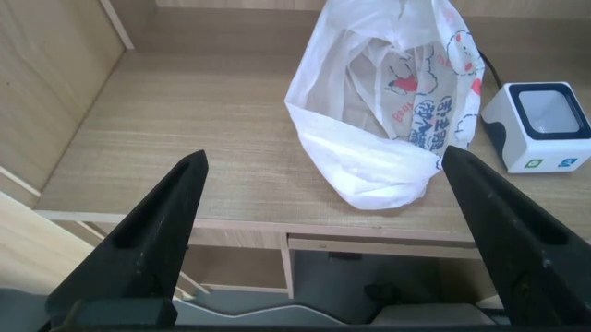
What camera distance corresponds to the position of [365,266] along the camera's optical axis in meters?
1.04

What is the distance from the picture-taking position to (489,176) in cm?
10.5

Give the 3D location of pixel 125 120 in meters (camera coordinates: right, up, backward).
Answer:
(-0.262, 0.081, -0.462)

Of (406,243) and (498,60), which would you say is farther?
(498,60)

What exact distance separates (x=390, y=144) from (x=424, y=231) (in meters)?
0.12

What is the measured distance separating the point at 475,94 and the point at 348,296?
788 mm

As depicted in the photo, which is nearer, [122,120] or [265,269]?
[122,120]

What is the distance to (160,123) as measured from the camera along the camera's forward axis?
45.9 cm

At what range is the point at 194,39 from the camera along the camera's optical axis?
57.3 cm

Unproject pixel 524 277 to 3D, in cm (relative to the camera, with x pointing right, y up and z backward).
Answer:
(6.1, -2.8, -8.2)

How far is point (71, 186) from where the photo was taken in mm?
402

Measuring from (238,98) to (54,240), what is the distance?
380 mm

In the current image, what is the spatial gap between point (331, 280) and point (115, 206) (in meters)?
0.78

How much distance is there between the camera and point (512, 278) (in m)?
0.09

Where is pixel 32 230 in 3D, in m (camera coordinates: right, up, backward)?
(-0.400, -0.086, -0.457)

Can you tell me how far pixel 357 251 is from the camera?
0.48 m

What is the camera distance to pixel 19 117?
14.33 inches

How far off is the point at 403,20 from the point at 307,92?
23.9 centimetres

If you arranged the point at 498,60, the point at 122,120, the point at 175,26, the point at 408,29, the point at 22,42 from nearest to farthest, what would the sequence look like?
the point at 22,42 < the point at 122,120 < the point at 408,29 < the point at 498,60 < the point at 175,26

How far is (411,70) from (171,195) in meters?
0.52

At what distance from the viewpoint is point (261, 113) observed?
0.47m

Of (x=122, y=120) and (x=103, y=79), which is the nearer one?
(x=122, y=120)

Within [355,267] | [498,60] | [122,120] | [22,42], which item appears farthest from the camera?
[355,267]
